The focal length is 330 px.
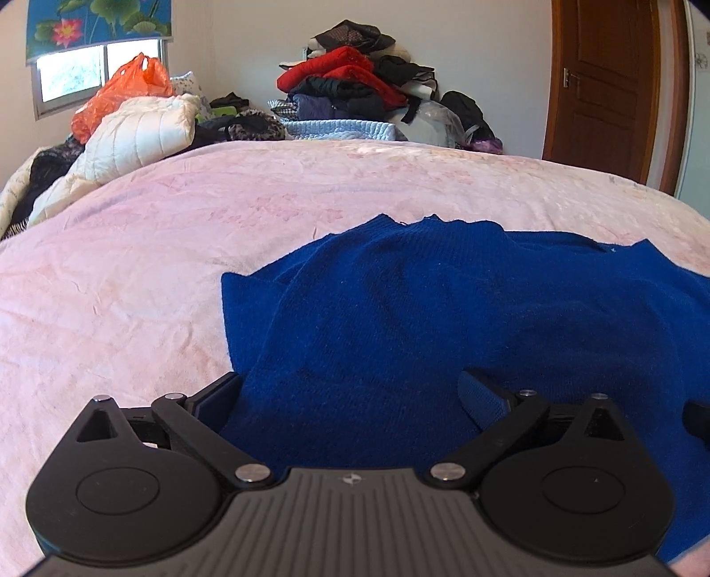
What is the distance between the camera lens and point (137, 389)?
14.6cm

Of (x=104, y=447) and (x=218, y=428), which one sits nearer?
(x=104, y=447)

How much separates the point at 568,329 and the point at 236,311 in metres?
0.180

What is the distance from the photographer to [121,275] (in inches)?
9.25

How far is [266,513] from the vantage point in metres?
0.044

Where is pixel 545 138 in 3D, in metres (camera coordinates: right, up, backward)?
(1.358, 1.098, -1.860)

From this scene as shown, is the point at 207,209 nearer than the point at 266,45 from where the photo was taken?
Yes

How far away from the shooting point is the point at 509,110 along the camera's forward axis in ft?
6.033

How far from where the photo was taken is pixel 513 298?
173mm

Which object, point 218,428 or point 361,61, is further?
point 361,61

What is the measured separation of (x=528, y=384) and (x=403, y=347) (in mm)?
59

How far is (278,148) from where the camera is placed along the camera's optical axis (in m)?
0.590

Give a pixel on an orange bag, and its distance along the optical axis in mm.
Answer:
(120, 93), 681 mm

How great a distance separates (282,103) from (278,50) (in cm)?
101.2

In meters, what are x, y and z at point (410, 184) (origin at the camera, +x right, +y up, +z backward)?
(0.072, 0.136, -0.392)

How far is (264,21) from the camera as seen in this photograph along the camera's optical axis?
1921 mm

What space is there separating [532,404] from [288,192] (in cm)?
34.8

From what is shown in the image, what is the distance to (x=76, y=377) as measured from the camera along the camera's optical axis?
145mm
